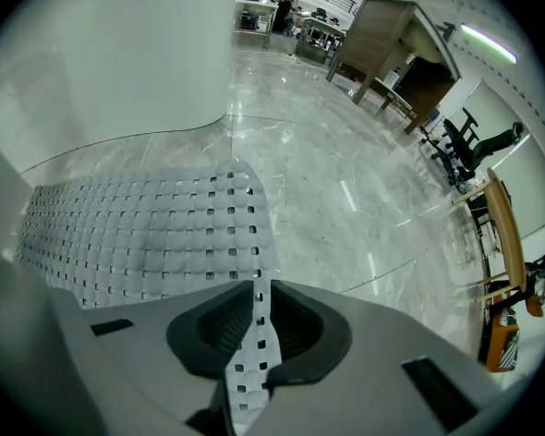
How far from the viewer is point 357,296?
187 millimetres

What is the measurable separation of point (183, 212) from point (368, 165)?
44.8 centimetres

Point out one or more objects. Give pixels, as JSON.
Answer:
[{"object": "bright light strip", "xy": [488, 42]}, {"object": "wooden desk", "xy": [386, 30]}]

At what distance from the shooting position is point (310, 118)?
0.363m

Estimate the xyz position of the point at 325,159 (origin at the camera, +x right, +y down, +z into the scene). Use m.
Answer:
(0.121, -0.131, 0.290)

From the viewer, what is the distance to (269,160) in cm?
24.5

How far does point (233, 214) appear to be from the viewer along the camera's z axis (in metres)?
0.183

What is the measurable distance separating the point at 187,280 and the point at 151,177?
0.168 m

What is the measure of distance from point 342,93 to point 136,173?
115.0cm

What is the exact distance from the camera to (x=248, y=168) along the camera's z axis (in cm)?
22.4

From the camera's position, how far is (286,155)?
0.262 m

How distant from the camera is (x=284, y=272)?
175mm

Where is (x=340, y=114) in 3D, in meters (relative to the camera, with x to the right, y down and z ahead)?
(0.287, -0.423, 0.460)

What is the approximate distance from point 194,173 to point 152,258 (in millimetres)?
137

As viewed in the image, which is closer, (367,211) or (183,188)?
(183,188)

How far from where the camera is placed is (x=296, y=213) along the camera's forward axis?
0.214 metres

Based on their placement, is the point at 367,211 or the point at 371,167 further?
the point at 371,167

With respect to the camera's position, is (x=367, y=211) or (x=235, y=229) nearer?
(x=235, y=229)
